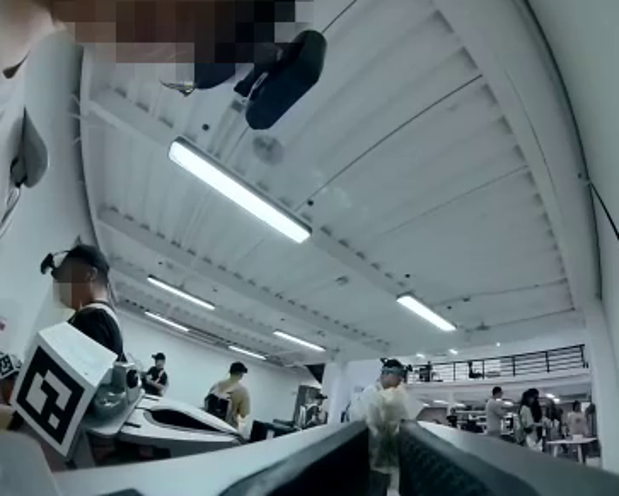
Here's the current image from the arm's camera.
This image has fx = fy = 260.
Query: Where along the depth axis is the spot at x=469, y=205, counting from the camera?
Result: 181.9 centimeters
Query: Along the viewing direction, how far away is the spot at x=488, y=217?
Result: 183.0 centimeters
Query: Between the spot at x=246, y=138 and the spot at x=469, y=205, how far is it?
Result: 181.5 centimeters
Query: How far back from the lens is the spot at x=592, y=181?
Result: 89.0 centimeters
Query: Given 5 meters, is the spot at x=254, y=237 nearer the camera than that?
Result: yep
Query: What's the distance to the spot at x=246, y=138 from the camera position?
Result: 200.9 centimeters
